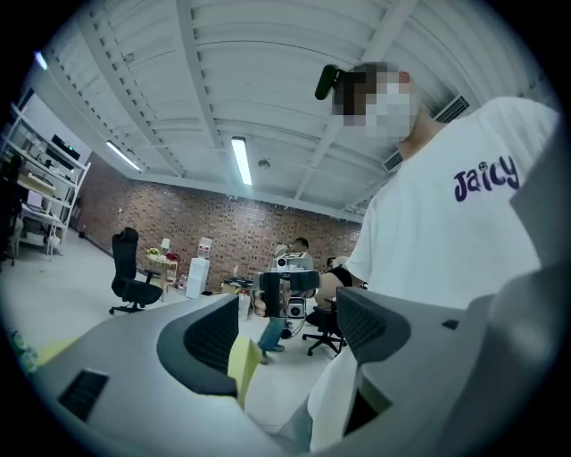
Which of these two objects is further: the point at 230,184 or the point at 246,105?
the point at 230,184

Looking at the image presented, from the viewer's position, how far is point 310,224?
3.39 meters

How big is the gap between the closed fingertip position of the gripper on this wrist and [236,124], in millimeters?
2336

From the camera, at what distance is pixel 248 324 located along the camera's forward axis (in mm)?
1874

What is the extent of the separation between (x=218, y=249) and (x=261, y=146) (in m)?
2.32

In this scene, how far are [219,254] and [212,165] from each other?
2.07 metres

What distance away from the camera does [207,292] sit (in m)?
2.36

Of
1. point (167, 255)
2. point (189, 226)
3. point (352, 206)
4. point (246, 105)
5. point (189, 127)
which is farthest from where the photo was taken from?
point (352, 206)

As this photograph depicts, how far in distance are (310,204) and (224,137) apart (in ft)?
8.10

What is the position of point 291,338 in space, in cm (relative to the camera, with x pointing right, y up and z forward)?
(6.5, -168.4, 165.9)

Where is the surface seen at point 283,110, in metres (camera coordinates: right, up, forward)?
(-0.047, 1.489, 1.411)

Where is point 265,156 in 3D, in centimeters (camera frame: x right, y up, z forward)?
(-40.5, 130.9, 235.0)

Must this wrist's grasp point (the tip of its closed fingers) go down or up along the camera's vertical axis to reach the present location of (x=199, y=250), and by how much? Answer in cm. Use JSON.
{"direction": "down", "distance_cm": 46.4}

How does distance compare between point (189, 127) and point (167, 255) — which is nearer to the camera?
point (189, 127)

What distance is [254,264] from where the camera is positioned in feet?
9.58

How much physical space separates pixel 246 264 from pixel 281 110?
2902mm

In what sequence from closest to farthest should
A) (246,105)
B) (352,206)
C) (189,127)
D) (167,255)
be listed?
1. (246,105)
2. (189,127)
3. (167,255)
4. (352,206)

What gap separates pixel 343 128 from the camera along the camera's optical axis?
1542 mm

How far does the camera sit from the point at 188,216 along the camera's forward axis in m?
2.85

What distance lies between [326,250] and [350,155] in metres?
2.24

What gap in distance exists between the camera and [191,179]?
3.04 m

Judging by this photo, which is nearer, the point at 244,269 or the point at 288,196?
the point at 244,269

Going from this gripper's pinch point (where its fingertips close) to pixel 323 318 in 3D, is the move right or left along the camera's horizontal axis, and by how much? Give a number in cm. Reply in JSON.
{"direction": "right", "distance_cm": 46.7}

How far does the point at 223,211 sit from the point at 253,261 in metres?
1.38

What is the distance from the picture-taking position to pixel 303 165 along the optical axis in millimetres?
2129

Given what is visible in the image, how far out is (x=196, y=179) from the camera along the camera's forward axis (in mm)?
3234

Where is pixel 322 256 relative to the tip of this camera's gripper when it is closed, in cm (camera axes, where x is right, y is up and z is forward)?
(88.3, -71.4, 315.0)
